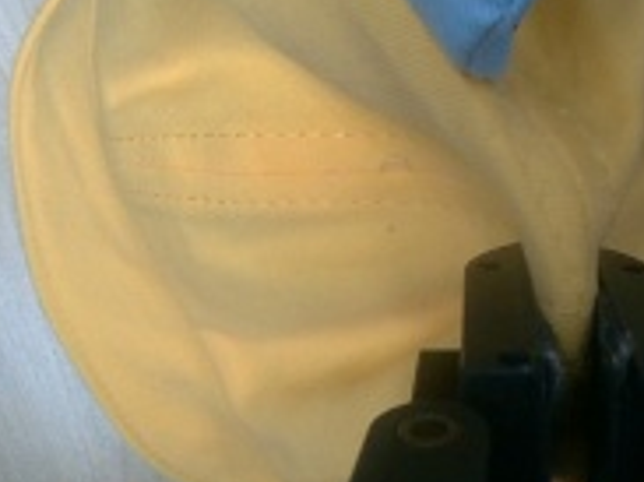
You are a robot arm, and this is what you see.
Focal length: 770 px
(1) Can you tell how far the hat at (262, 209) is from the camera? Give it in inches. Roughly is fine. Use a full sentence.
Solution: From the viewpoint of this photo, the hat at (262, 209) is 5 in away.
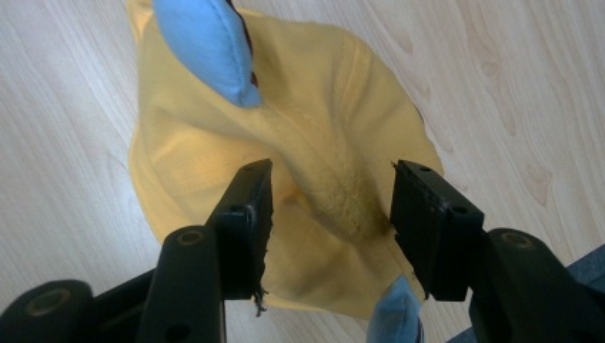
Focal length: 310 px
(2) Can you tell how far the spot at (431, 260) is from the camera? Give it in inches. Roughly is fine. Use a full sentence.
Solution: From the viewpoint of this photo, the spot at (431, 260) is 3 in away.
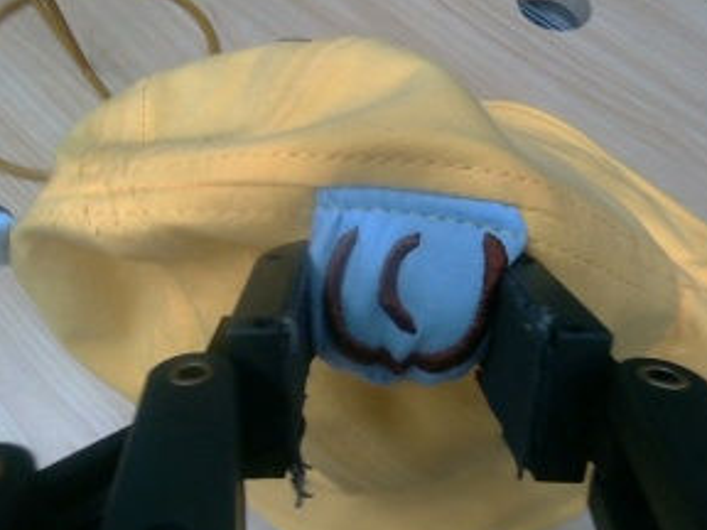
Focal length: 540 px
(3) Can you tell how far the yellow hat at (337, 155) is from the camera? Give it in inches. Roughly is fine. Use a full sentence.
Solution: From the viewpoint of this photo, the yellow hat at (337, 155) is 4 in away.
